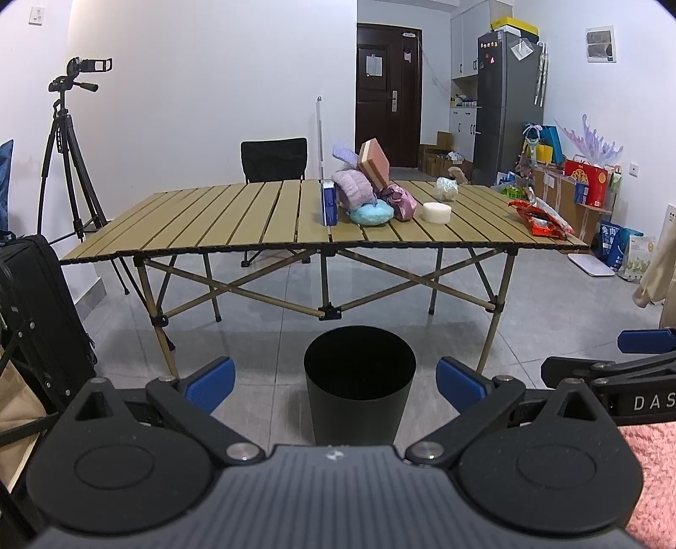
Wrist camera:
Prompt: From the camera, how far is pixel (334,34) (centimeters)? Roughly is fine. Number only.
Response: 162

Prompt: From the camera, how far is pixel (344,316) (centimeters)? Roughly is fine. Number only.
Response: 117

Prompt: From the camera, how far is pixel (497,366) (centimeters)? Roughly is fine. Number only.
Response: 92

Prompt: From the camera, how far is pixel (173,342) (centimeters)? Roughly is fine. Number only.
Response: 102

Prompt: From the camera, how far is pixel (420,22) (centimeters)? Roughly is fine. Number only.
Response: 322

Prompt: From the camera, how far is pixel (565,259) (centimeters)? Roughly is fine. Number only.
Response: 167

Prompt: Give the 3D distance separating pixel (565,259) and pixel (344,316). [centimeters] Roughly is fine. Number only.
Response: 157

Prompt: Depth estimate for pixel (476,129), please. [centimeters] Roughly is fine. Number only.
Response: 288

